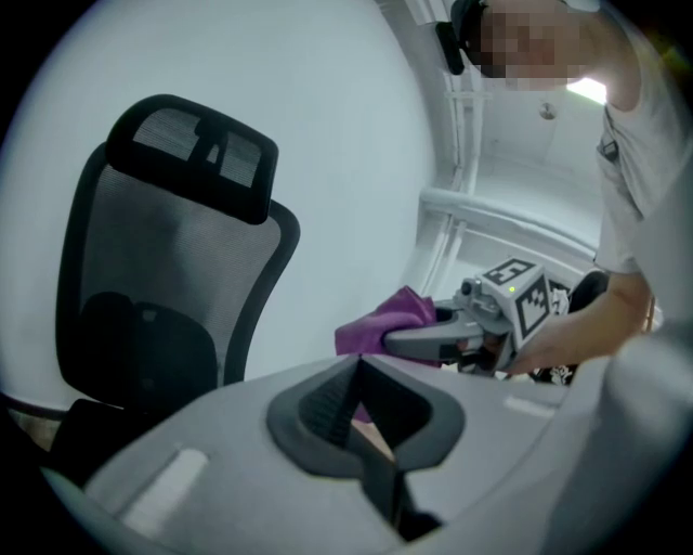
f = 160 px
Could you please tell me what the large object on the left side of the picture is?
A black mesh office chair
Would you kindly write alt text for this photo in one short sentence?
A fisheye view from a gripper shows a person using another gripper to hold a piece of fabric near an office chair.
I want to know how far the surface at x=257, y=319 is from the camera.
It's about 31.4 cm away.
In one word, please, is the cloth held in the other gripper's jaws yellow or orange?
Purple
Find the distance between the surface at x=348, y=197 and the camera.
That's 91.3 cm.
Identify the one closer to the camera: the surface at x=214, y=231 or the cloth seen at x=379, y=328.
Looks like the cloth seen at x=379, y=328.
